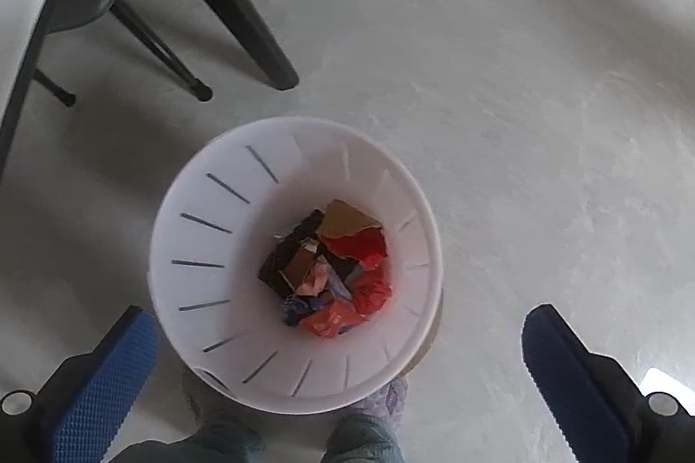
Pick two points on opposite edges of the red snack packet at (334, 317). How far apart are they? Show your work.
True size ≈ 6.4 cm
Opposite edges: (308, 331), (354, 308)
Size in the image = √((354 - 308)² + (331 - 308)²) = 51 px
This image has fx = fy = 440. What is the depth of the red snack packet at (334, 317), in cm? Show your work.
Depth = focal length · true size / size in the image = 440 · 6.4 / 51 = 55.2 cm
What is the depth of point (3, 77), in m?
0.166
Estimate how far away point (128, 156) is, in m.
0.969
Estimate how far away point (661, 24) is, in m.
0.887
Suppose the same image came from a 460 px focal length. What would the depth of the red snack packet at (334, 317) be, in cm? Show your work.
Depth = focal length · true size / size in the image = 460 · 6.4 / 51 = 57.7 cm
